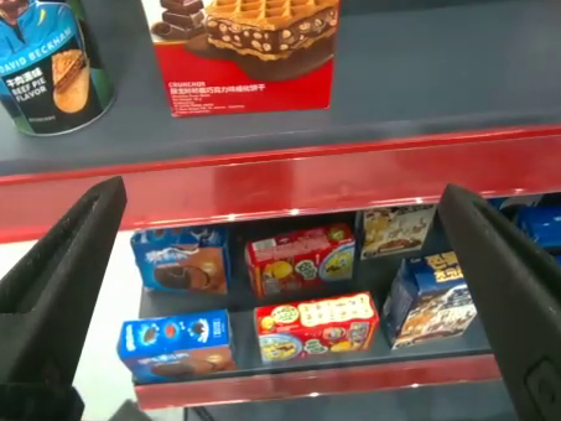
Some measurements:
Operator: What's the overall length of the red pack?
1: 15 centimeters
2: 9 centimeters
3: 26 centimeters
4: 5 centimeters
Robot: 1
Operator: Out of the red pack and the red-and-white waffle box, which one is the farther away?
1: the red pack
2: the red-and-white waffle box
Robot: 1
